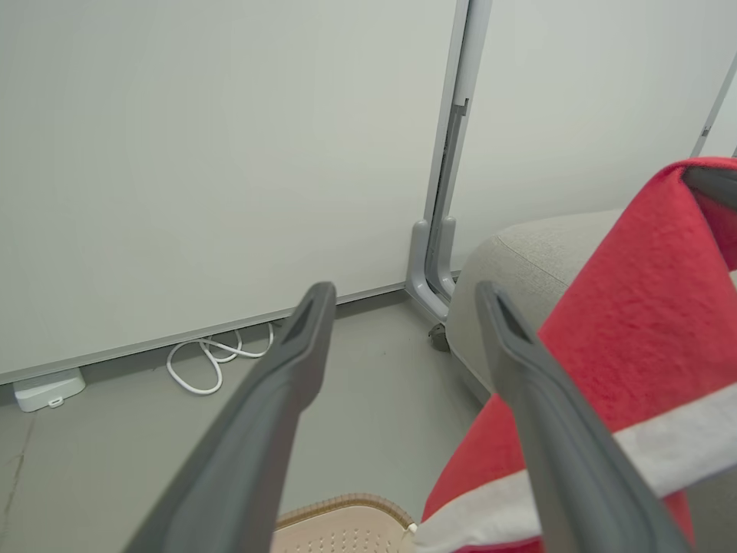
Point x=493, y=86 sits 72 cm from the camera.
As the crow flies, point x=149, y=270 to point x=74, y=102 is 26 cm.
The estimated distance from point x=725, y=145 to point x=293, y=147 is 138 cm.
